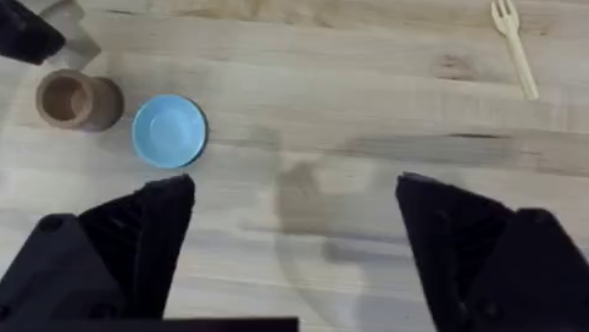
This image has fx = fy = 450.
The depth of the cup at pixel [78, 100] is forty-seven centimetres.
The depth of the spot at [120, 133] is forty-nine centimetres.
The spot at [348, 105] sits forty-eight centimetres from the camera.
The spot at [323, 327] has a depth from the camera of forty-eight centimetres.
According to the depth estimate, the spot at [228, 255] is forty-eight centimetres from the camera.
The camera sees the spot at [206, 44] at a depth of forty-eight centimetres.
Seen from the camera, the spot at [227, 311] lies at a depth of forty-nine centimetres.
